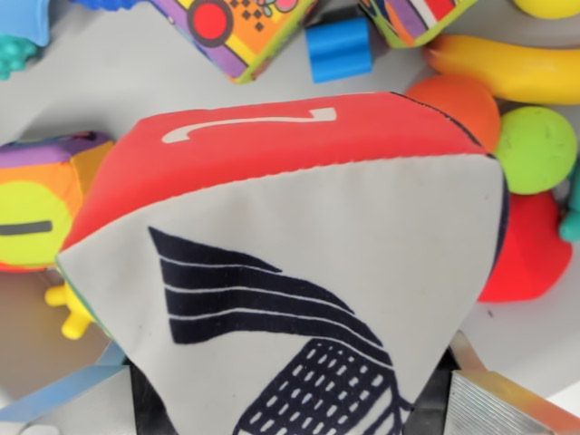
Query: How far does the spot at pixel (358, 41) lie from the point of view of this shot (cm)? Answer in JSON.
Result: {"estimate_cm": 30.2}
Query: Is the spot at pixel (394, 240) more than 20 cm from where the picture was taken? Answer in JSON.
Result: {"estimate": false}
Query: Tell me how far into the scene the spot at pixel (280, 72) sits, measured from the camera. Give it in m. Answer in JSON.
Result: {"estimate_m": 0.340}
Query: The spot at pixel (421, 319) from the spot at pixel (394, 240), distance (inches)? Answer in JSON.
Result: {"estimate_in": 0.8}
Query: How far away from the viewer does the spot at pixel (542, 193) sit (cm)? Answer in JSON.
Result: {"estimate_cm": 33.8}
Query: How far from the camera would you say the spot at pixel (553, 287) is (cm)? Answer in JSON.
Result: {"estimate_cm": 37.1}
